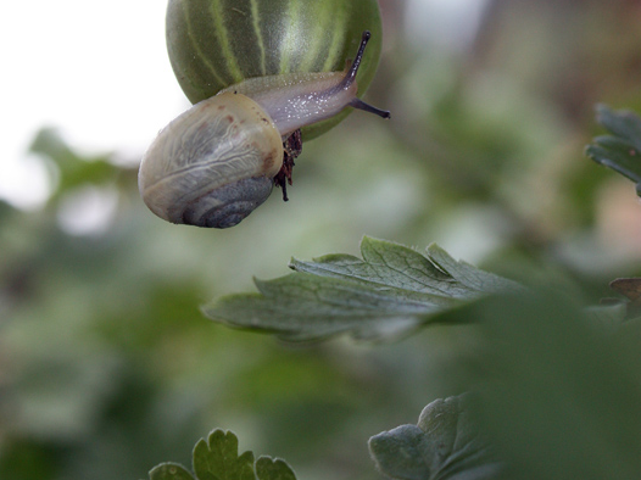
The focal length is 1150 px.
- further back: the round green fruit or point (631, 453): round green fruit
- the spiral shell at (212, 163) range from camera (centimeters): 10.1
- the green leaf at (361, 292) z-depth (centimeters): 9.5
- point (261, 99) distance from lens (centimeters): 10.6
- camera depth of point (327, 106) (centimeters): 11.0
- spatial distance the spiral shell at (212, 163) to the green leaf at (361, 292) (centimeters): 1.7
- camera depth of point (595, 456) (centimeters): 6.9
